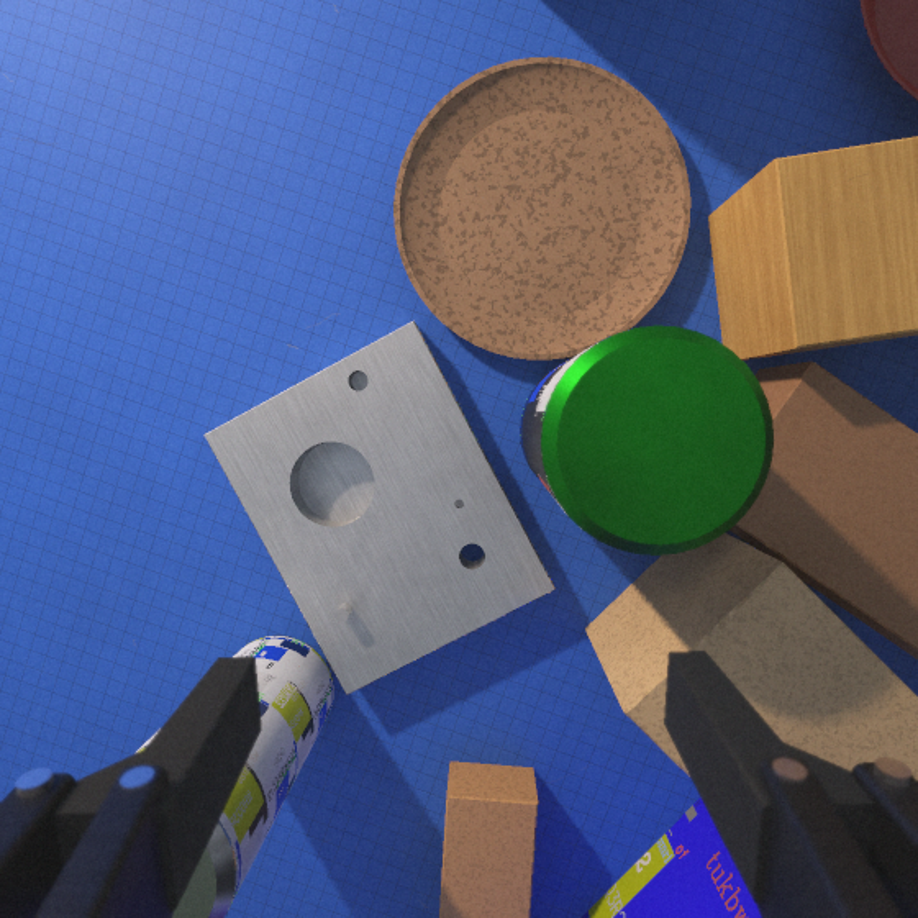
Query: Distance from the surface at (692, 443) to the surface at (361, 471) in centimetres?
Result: 16.7 centimeters
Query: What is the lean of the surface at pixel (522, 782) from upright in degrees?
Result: 0°
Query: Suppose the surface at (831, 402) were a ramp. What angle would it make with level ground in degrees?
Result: 0°
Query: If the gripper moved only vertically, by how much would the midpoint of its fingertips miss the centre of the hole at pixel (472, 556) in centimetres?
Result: 0.7 centimeters
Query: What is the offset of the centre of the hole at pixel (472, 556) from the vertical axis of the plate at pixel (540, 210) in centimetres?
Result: 15.6 centimeters
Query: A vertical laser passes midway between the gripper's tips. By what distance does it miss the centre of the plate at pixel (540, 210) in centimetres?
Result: 14.9 centimeters
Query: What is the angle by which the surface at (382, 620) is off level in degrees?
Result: 0°
